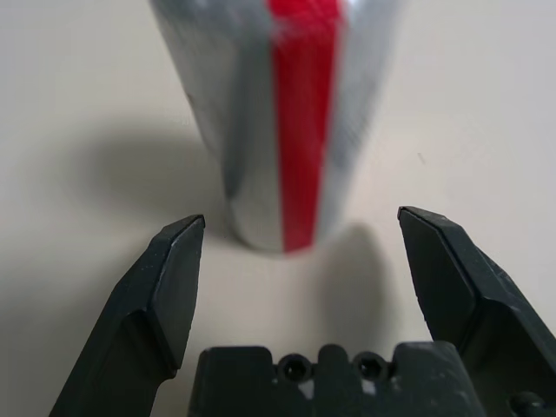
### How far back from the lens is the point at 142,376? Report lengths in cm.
Depth: 7.8 cm.

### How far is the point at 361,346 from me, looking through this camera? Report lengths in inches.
It's roughly 4.8 in from the lens.

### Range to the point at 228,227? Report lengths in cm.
Roughly 14.7 cm.

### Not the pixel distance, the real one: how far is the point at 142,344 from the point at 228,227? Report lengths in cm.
Somewhere around 7.3 cm.

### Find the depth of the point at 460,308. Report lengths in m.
Close to 0.079 m.

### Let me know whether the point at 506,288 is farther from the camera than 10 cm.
no

